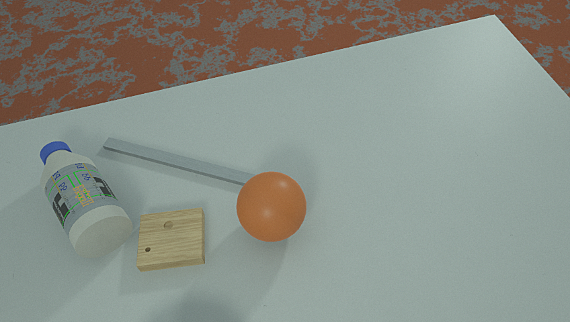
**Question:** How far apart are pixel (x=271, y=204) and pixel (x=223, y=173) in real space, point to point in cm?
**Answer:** Around 11cm.

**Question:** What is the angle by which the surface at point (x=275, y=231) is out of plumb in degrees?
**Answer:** Around 15 deg.

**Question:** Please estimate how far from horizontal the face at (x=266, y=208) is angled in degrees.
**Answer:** Around 36 deg.

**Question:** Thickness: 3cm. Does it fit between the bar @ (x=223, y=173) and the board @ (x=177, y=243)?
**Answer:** Yep.

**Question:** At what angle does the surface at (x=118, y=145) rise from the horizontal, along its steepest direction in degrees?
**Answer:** Around 0 deg.

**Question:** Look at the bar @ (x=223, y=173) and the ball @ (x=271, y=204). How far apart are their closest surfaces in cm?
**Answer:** Around 1cm.

